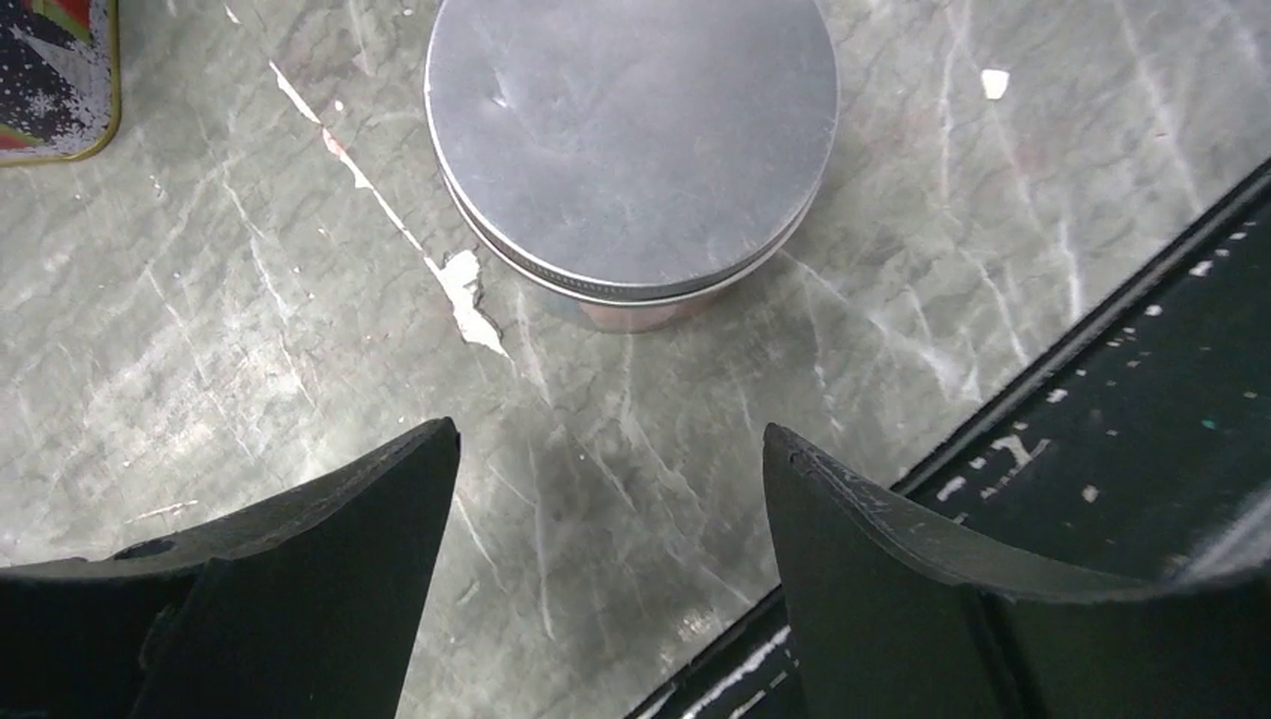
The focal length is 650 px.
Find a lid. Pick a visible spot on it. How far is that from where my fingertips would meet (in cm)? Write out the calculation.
Where the fingertips would meet: at (607, 439), depth ≈ 14.9 cm
Lid: at (633, 119), depth ≈ 12.5 cm
Forward = object depth - fingertip depth = 12.5 - 14.9 = -2.4 cm
Right of the fingertips ≈ 0.6 cm
Down from the fingertips ≈ -6.5 cm
Total distance = √(forward² + right² + down²) = √((-2.4)² + 0.6² + (-6.5)²) = 7.0 cm
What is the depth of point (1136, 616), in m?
0.043
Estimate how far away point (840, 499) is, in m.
0.097
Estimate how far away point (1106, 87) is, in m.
0.201
